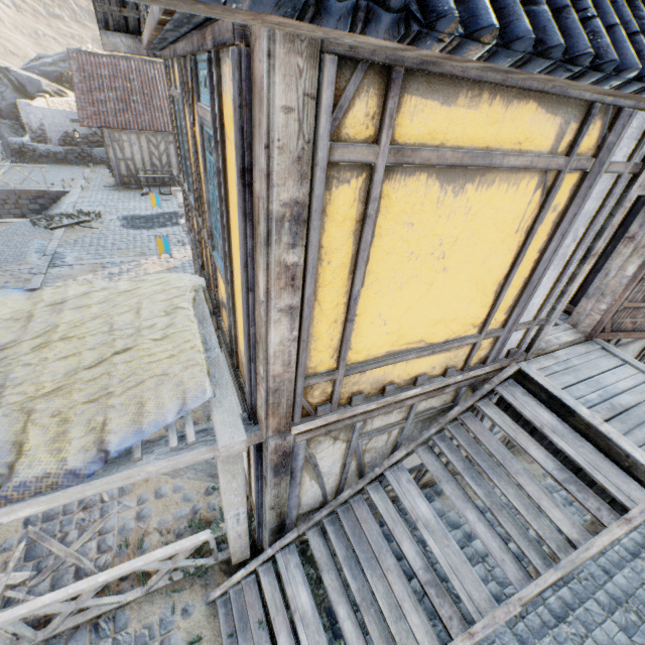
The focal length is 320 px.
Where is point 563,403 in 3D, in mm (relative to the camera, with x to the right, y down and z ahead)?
(2770, 931, 3701)

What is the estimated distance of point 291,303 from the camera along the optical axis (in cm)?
226

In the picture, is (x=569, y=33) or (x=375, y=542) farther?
(x=375, y=542)

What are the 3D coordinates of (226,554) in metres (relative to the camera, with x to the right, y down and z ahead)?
(-1.40, 3.37, 4.68)

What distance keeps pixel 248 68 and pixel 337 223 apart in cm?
90

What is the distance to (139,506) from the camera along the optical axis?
515 centimetres

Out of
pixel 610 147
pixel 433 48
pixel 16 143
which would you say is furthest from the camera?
pixel 16 143

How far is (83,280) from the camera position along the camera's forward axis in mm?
10234

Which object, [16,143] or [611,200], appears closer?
[611,200]

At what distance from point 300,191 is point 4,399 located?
3278 mm

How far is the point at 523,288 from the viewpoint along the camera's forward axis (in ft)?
11.2

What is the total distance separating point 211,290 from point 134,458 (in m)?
2.63

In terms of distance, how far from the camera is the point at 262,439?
3.20 metres

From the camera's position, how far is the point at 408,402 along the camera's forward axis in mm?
3658

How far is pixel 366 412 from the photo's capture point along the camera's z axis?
133 inches

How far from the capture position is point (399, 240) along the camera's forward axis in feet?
7.67

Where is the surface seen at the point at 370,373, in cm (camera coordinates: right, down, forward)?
(47, 50, 315)

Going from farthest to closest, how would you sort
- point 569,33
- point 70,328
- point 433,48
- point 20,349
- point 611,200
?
point 70,328, point 20,349, point 611,200, point 569,33, point 433,48

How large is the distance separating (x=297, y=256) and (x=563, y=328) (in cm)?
488

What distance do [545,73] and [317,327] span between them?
1.86 metres

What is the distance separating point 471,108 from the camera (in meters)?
1.97

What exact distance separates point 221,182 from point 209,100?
2.05 feet

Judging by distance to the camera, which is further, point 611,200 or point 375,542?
point 375,542
